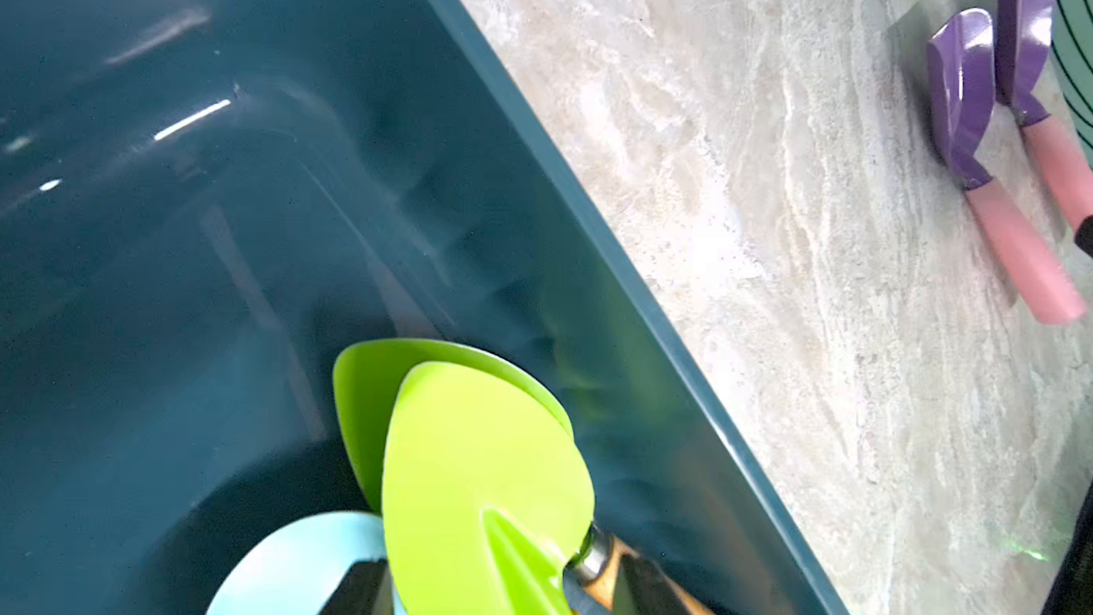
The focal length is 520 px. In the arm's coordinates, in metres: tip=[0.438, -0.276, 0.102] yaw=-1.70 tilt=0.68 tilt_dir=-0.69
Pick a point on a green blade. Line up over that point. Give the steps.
Green blade: pixel (490, 503)
Going straight down, the gripper lands at: (423, 494)
Error right in the picture ≈ 0.022 m
Error up in the picture ≈ -0.005 m
Picture right, in the arm's axes = (cos(yaw), sin(yaw)) = (cos(-1.70), sin(-1.70)) = (-0.129, -0.992)
Picture up, in the arm's axes = (-sin(yaw), cos(yaw)) = (0.992, -0.129)
Move = error right × picture right + error up × picture up = 0.022 × (-0.129, -0.992) + (-0.005) × (0.992, -0.129) = (-0.008, -0.021) m
Goal = tip + move = (0.438, -0.276) + (-0.008, -0.021) = (0.430, -0.297) m
Length of the move = √((-0.008)² + (-0.021)²) = 0.022 m
Lined up already (within 0.02 m)? 0.022 ≥ 0.02, so no
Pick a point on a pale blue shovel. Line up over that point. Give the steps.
Pale blue shovel: pixel (269, 599)
Going straight down, the gripper lands at: (423, 494)
Error right in the picture ≈ -0.039 m
Error up in the picture ≈ -0.026 m
Picture right, in the arm's axes = (cos(yaw), sin(yaw)) = (cos(-1.70), sin(-1.70)) = (-0.129, -0.992)
Picture up, in the arm's axes = (-sin(yaw), cos(yaw)) = (0.992, -0.129)
Move = error right × picture right + error up × picture up = -0.039 × (-0.129, -0.992) + (-0.026) × (0.992, -0.129) = (-0.021, 0.042) m
Goal = tip + move = (0.438, -0.276) + (-0.021, 0.042) = (0.417, -0.234) m
Length of the move = √((-0.021)² + 0.042²) = 0.047 m
Lined up already (within 0.02 m)? 0.047 ≥ 0.02, so no
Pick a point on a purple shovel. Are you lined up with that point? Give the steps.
Purple shovel: pixel (963, 70)
Going straight down, the gripper lands at: (423, 494)
Error right in the picture ≈ 0.339 m
Error up in the picture ≈ 0.192 m
Picture right, in the arm's axes = (cos(yaw), sin(yaw)) = (cos(-1.70), sin(-1.70)) = (-0.129, -0.992)
Picture up, in the arm's axes = (-sin(yaw), cos(yaw)) = (0.992, -0.129)
Move = error right × picture right + error up × picture up = 0.339 × (-0.129, -0.992) + 0.192 × (0.992, -0.129) = (0.147, -0.361) m
Goal = tip + move = (0.438, -0.276) + (0.147, -0.361) = (0.585, -0.637) m
Length of the move = √(0.147² + (-0.361)²) = 0.390 m
Lined up (within 0.02 m)? 0.390 ≥ 0.02, so no
